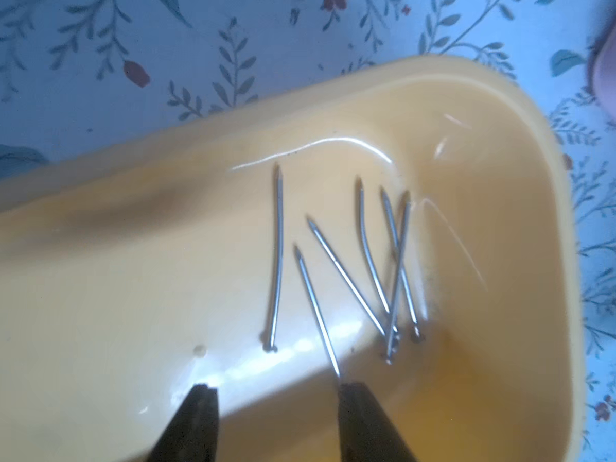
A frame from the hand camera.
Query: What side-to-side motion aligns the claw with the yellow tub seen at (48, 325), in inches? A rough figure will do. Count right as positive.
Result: -3
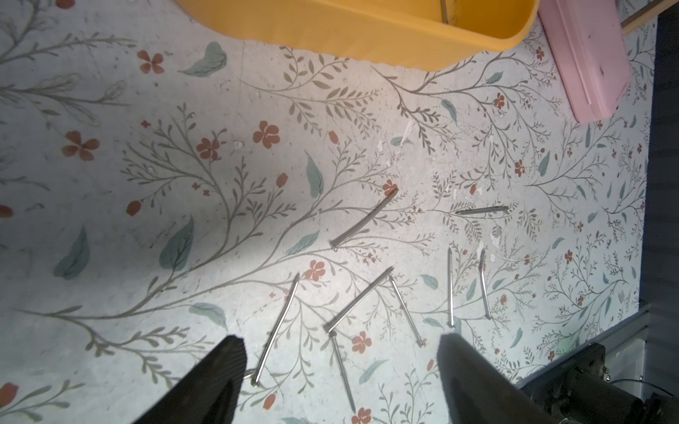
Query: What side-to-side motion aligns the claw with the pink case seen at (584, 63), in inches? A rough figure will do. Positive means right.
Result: 11
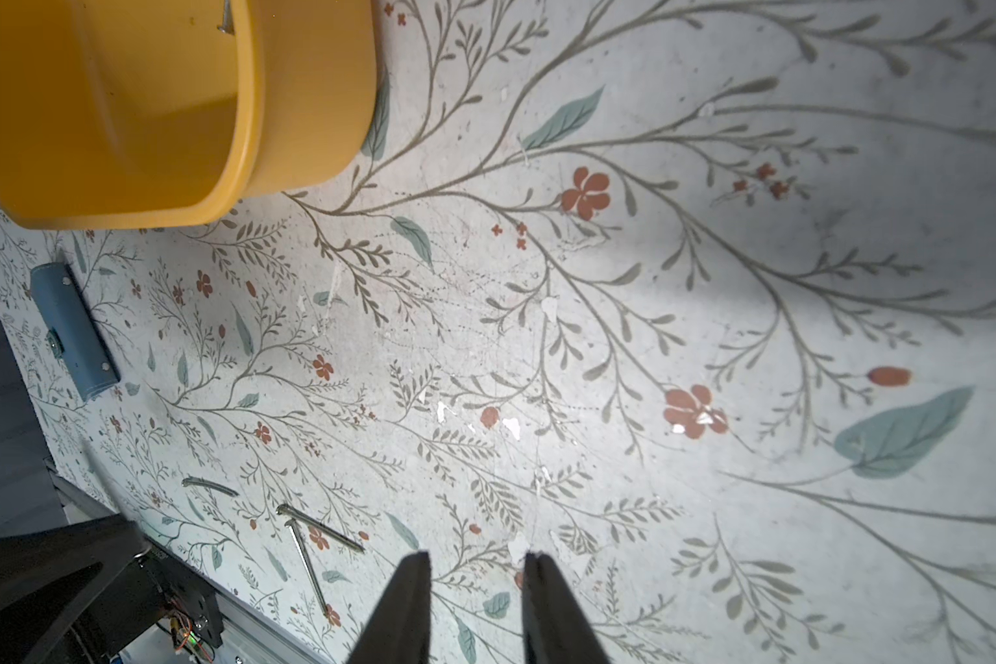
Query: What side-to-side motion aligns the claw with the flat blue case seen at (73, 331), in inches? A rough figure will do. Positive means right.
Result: -14
